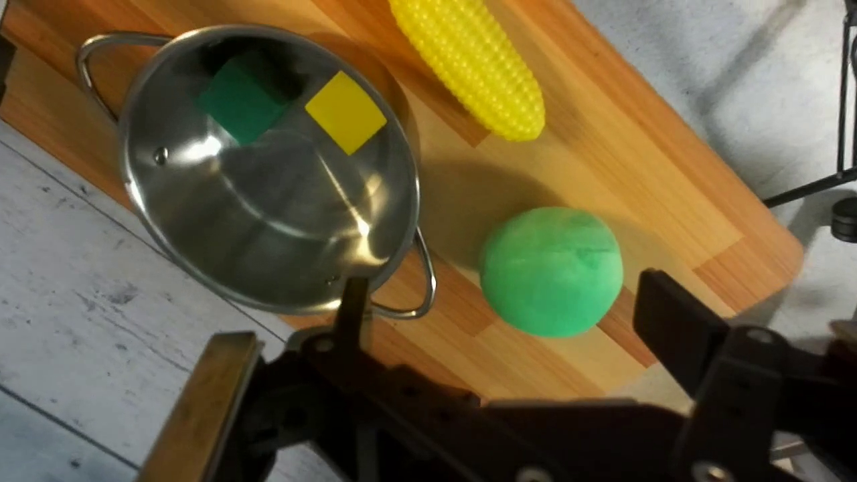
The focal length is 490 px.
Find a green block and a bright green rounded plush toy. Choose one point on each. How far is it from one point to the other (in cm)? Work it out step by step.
Green block: pixel (245, 101), depth ≈ 22.4 cm
Bright green rounded plush toy: pixel (552, 258), depth ≈ 20.4 cm
Offset in the image plane ≈ 15.2 cm
Depth offset = 22.4 - 20.4 = 2.0 cm
Straight-line distance = √(offset in the image plane² + depth offset²) = √(15.2² + 2.0²) = 15.3 cm
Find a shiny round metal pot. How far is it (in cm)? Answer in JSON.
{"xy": [281, 216], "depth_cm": 27.5}
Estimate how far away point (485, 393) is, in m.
0.320
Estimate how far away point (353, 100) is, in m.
0.220
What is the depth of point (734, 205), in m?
0.242
